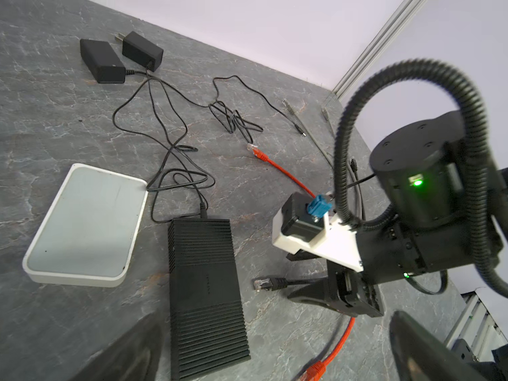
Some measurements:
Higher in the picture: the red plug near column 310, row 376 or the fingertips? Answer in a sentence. In the picture, the fingertips appear higher than the red plug near column 310, row 376.
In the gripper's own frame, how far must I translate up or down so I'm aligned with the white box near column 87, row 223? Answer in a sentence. The up/down move of the end effector in its own frame that lines it up with the white box near column 87, row 223 is 2.3 centimeters down.
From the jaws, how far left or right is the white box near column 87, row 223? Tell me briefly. Approximately 16.3 centimeters to the left.
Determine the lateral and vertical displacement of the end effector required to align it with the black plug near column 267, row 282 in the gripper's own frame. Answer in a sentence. The alignment correction needed for the black plug near column 267, row 282 in gripper coordinates is 0.2 centimeters to the left and 12.9 centimeters down.
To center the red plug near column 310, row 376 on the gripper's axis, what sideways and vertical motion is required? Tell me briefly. Approximately 4.7 centimeters to the right and 19.5 centimeters down.
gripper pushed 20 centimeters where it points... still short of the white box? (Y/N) N
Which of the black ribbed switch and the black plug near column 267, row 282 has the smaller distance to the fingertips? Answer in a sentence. Pretty sure it's the black ribbed switch.
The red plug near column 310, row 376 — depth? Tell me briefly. 25.5 centimeters.
